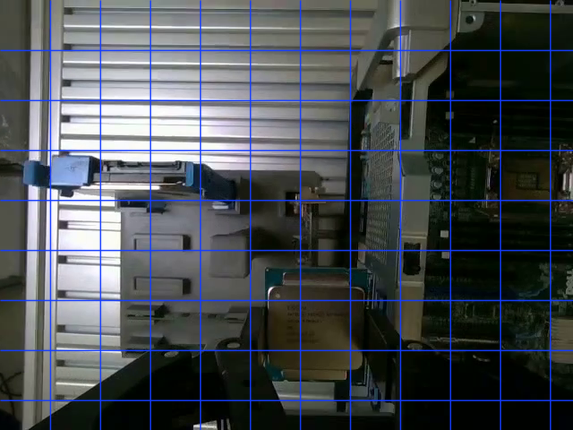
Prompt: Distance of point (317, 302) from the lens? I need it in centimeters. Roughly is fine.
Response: 14 cm

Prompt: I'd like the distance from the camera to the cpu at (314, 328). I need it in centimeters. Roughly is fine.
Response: 14 cm

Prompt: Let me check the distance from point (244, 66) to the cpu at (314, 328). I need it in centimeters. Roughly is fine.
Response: 33 cm

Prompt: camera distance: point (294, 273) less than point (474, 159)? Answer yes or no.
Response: Yes

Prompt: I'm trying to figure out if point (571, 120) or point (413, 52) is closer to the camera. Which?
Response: Point (413, 52)

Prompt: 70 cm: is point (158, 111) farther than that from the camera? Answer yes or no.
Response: No

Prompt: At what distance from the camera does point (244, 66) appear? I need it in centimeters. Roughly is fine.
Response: 38 cm

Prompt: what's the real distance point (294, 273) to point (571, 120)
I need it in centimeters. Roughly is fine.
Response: 37 cm

